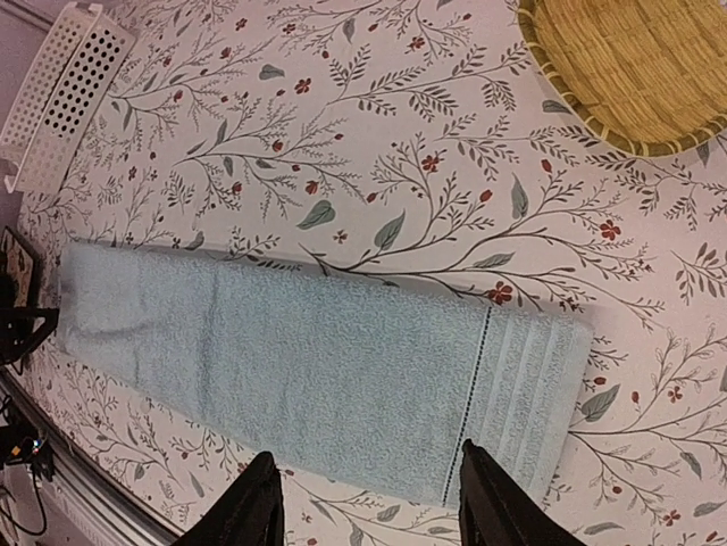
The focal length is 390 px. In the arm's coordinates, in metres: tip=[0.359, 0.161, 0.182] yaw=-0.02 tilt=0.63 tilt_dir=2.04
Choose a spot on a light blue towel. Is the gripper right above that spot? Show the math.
Light blue towel: pixel (361, 381)
Where the gripper would land: (452, 370)
Error right in the image: about -0.067 m
Error up in the image: about -0.008 m
Image right, in the arm's axes = (cos(yaw), sin(yaw)) = (cos(-0.02), sin(-0.02)) = (1.000, -0.020)
Image up, in the arm's axes = (-sin(yaw), cos(yaw)) = (0.020, 1.000)
Move = error right * image right + error up * image up = -0.067 * (1.000, -0.020) + (-0.008) * (0.020, 1.000) = (-0.067, -0.007) m
New position = tip + move = (0.359, 0.161) + (-0.067, -0.007) = (0.292, 0.154) m
Distance to move = sqrt((-0.067)^2 + (-0.007)^2) = 0.067 m
Lined up (within 0.02 m)? 0.067 >= 0.02, so no
